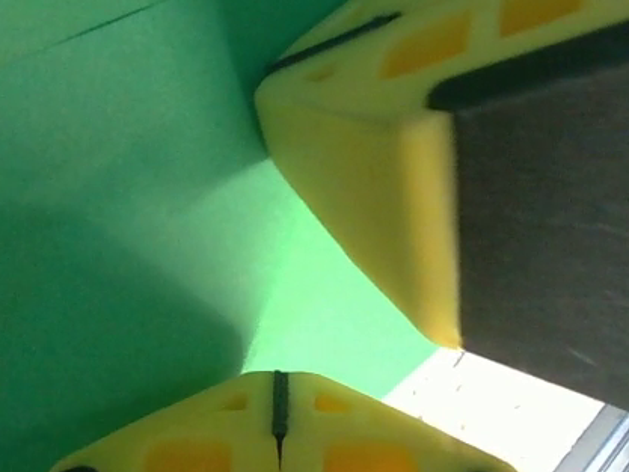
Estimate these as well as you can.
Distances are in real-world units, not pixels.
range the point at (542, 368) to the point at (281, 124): 4.3cm
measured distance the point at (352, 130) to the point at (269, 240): 4.0cm
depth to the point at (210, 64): 7.8cm
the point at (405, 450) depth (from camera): 7.1cm
